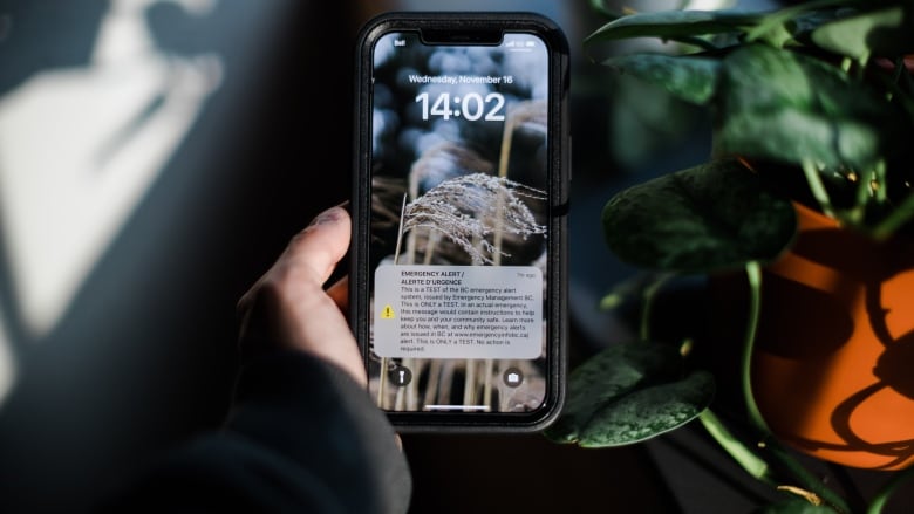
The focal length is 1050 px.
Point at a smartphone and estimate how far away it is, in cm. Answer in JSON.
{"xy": [462, 219], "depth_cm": 39.3}
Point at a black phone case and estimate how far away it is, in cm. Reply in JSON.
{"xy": [557, 201], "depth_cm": 39.2}
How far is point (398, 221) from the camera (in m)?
0.393
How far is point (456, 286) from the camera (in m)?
0.390
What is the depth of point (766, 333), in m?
0.338
